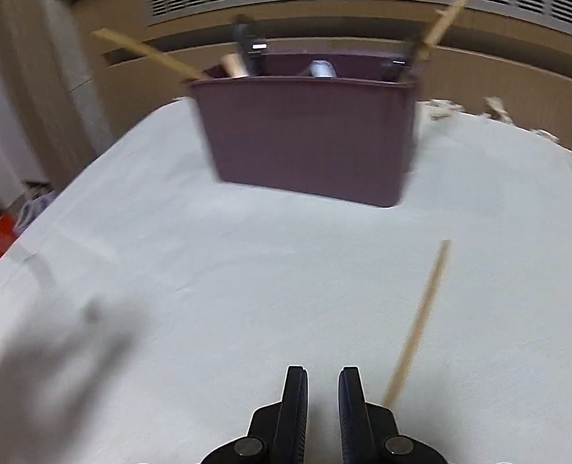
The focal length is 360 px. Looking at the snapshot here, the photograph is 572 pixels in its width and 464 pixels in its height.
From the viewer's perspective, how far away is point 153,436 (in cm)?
16.6

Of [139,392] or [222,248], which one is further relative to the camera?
[222,248]

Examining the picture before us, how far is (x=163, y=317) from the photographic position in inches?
8.95

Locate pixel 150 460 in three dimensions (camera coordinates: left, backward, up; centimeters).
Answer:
(7.9, -15.5, -12.1)

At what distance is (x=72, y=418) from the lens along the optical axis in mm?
177

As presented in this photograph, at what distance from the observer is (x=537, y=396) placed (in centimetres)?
14.5

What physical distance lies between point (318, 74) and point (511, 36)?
22.1 cm

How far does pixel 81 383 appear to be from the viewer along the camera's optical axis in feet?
0.64

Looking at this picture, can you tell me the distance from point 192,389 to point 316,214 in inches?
6.31

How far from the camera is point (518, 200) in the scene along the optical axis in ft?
0.86

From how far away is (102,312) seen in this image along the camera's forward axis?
0.784 ft

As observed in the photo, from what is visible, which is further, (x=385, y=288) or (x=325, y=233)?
(x=325, y=233)

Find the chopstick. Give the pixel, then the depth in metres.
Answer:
(419, 319), 0.197 metres

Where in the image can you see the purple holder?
(307, 140)

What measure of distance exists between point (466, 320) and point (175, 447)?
185 millimetres

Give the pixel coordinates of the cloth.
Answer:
[220,297]

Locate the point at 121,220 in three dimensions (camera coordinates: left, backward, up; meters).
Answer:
(0.160, -0.320, 0.015)

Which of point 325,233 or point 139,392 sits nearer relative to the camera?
point 139,392

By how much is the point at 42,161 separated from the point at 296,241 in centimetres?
68.1

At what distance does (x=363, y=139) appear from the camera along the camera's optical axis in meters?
0.24
